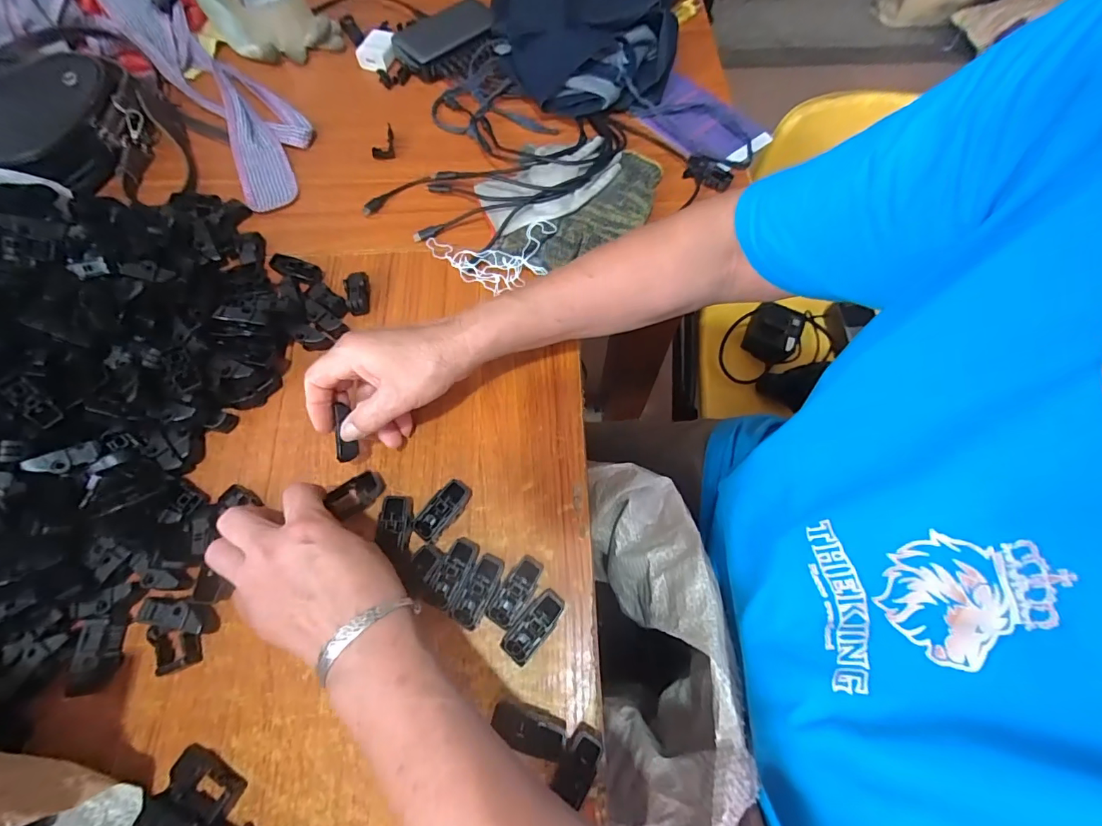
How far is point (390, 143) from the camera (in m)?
0.53
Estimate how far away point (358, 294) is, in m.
0.44
